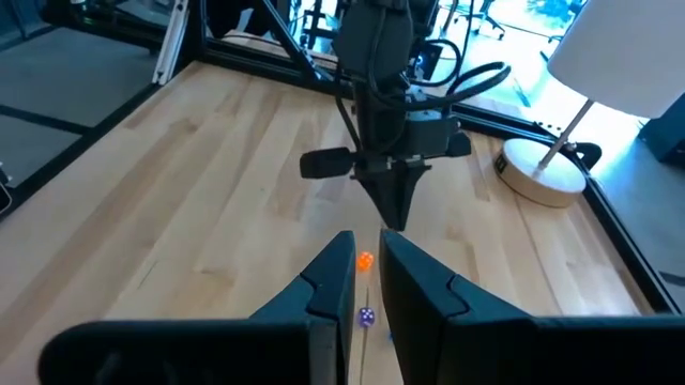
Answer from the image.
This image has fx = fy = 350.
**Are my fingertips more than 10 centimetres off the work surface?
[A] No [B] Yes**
B

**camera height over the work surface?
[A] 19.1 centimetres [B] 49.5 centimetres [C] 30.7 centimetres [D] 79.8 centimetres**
C

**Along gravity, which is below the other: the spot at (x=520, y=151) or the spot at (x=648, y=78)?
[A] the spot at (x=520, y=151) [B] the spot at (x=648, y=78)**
A

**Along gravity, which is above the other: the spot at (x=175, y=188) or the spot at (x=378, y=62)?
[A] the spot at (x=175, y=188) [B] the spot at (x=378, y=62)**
B

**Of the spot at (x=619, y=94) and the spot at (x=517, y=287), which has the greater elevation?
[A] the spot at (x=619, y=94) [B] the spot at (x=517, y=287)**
A

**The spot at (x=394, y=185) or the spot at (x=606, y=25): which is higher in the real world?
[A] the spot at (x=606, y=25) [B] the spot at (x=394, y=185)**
A

